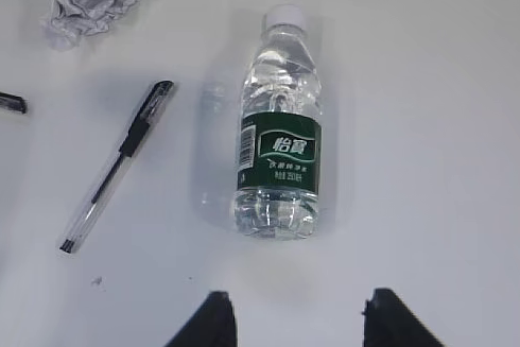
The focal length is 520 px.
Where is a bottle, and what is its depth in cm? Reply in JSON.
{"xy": [278, 158], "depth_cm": 35.5}
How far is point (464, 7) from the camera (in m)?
0.466
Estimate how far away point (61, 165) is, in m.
0.397
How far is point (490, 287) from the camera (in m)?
0.410
